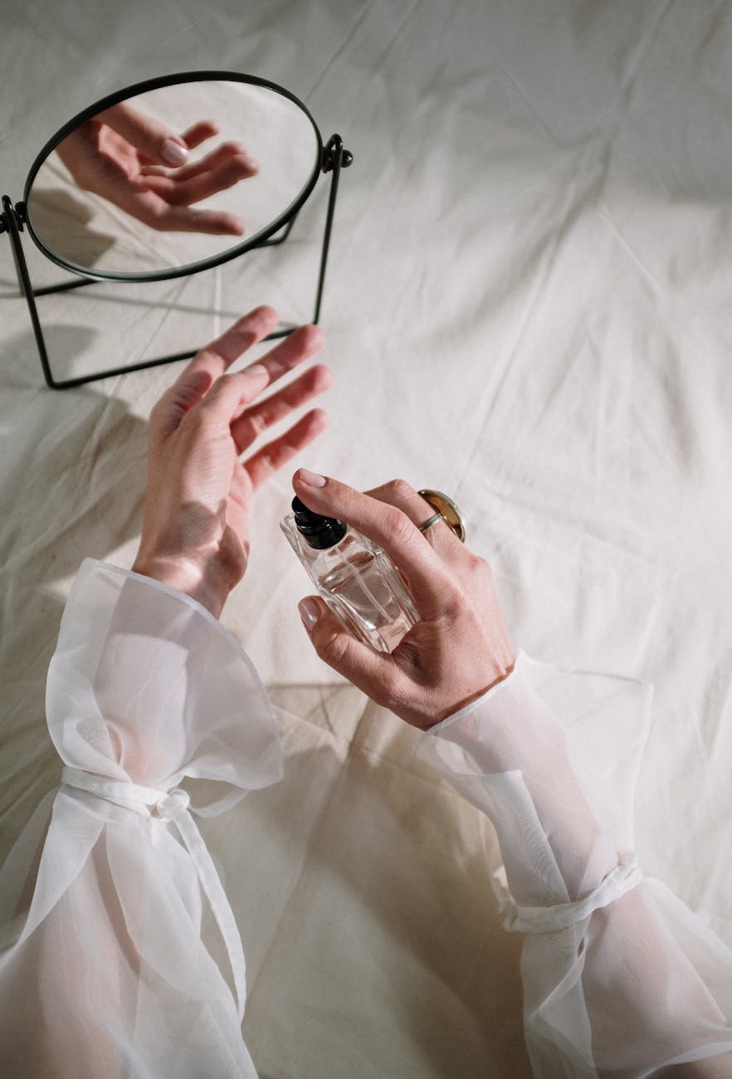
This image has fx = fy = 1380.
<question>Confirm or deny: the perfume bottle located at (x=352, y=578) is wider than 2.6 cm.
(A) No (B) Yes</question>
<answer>B</answer>
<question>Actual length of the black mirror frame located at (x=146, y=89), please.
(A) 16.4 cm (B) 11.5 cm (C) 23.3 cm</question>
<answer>A</answer>
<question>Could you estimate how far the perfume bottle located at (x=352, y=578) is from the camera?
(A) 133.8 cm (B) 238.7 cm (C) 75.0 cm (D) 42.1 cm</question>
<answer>C</answer>
